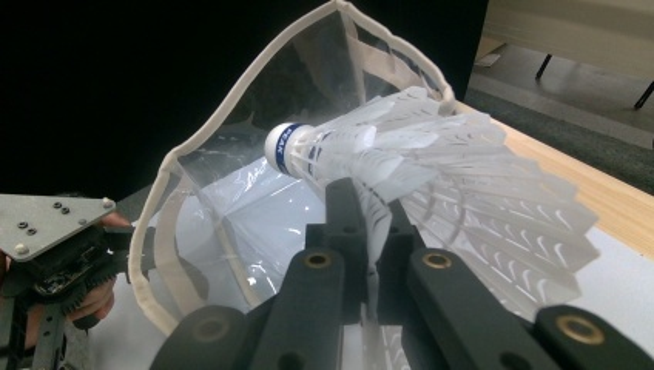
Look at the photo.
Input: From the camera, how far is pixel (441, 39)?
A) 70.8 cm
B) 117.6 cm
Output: B)
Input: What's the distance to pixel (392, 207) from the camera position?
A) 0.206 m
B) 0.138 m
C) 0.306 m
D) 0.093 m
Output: D)
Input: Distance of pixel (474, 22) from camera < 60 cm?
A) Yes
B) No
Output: B)
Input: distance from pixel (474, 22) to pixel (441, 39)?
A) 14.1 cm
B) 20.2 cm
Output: A)
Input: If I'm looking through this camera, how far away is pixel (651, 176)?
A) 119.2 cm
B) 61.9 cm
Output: A)
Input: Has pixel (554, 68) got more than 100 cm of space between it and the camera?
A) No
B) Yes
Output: B)
